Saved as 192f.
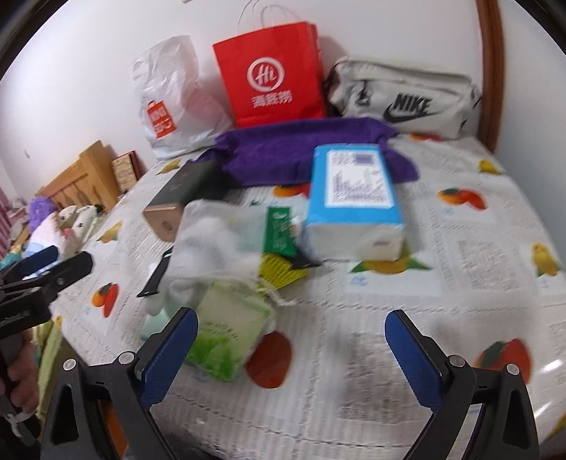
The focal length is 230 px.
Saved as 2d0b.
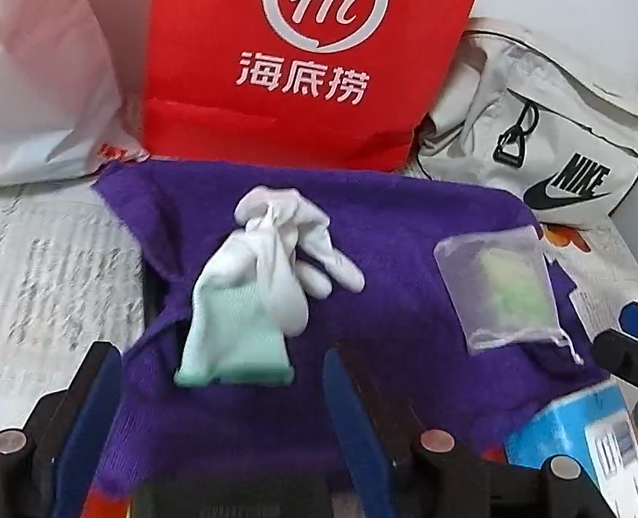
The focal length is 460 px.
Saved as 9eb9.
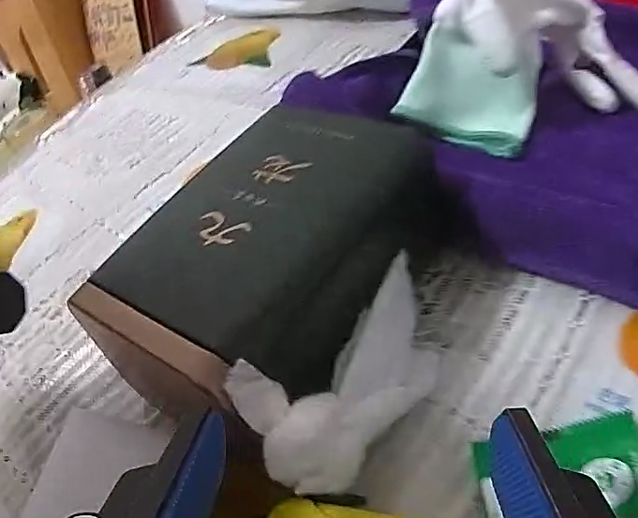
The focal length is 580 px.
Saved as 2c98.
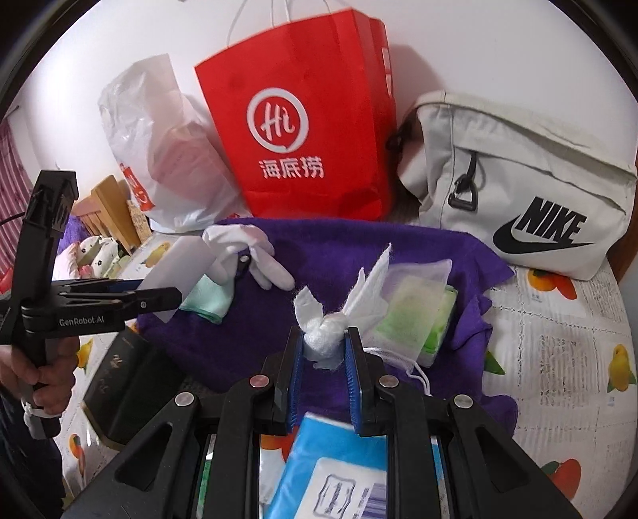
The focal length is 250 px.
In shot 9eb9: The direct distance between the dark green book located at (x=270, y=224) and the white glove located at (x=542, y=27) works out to 7 inches.
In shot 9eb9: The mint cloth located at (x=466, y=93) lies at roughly 11 inches from the camera.
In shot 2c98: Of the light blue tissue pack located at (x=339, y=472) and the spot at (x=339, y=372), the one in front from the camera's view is the light blue tissue pack located at (x=339, y=472).
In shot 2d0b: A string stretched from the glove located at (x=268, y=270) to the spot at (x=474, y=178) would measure 11 inches.
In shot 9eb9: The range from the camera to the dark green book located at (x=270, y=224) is 7 inches.
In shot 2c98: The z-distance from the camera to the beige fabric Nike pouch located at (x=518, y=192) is 7 inches.
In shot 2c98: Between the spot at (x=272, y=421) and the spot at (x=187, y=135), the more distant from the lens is the spot at (x=187, y=135).
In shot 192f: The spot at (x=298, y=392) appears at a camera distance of 6 inches.
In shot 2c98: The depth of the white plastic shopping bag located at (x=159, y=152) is 11 inches.
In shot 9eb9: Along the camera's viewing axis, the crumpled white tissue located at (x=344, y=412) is 6 inches out.
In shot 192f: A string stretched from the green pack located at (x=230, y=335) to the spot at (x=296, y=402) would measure 3 inches.
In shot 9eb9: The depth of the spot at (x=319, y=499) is 6 inches.
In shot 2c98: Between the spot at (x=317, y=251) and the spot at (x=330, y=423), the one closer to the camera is the spot at (x=330, y=423).
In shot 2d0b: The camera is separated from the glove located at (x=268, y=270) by 8 inches.
